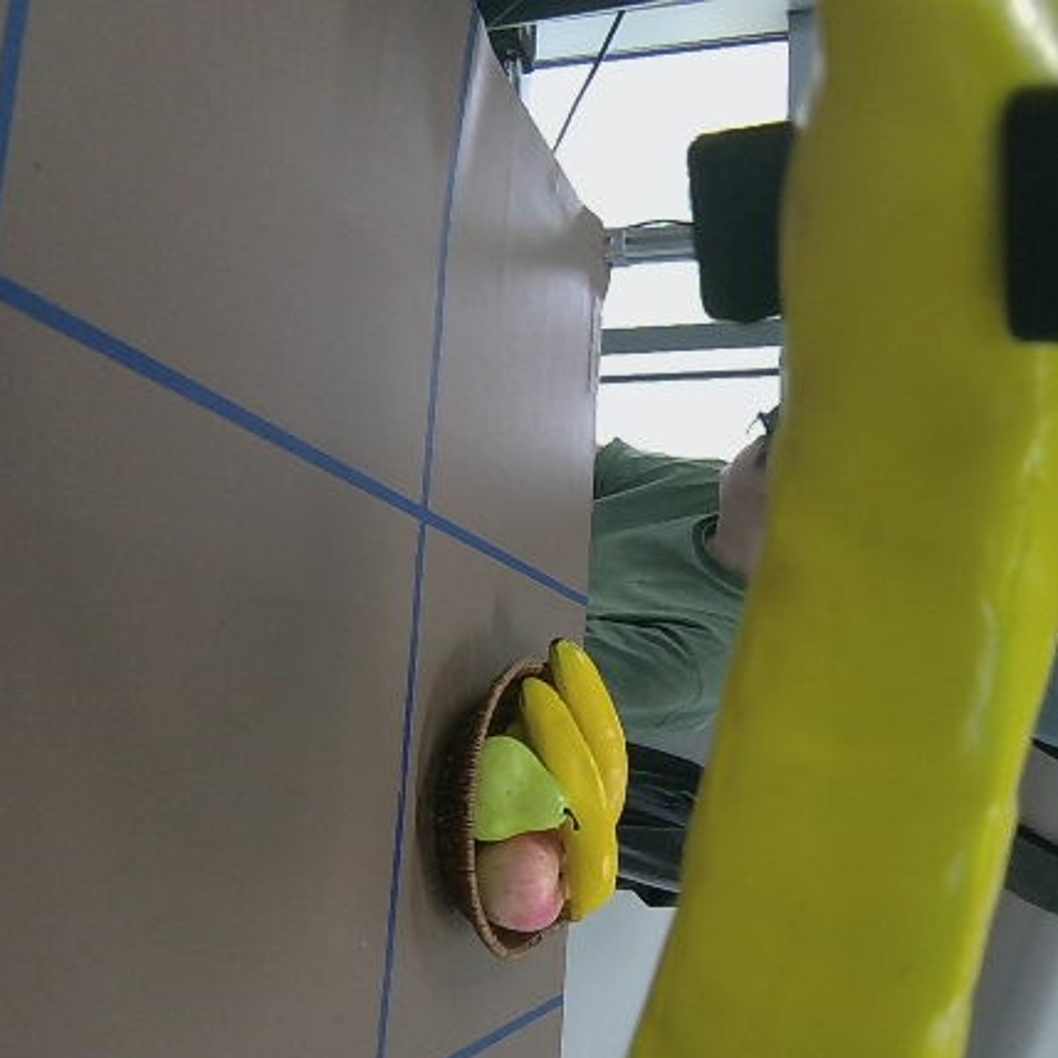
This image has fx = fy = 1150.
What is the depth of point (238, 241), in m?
0.598
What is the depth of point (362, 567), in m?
0.728
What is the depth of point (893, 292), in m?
0.121
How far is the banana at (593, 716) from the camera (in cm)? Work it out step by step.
True size ≈ 13.2 cm
Edges: (561, 639), (624, 790)
Size in pixels = √((624 − 561)² + (790 − 639)²) = 164 px
Depth = focal length × true size / size in pixels = 1150 × 13.2 / 164 = 92.6 cm
